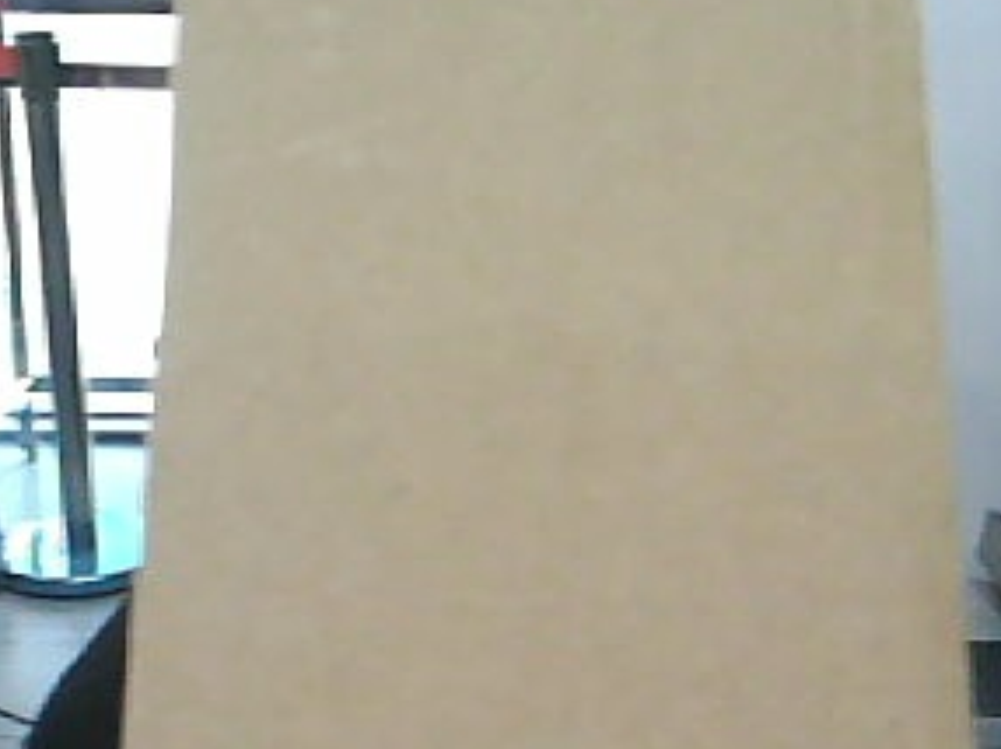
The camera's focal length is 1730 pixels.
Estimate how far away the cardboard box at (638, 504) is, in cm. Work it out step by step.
Real span ≈ 4.1 cm
Endpoints: (152, 504), (953, 504)
Span in the image = 953 - 152 = 801 px
Distance from the camera = focal length * real span / span in the image = 1730 * 4.1 / 801 = 8.9 cm
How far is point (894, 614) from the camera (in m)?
0.089
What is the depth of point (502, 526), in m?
0.089
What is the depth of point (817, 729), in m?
0.087
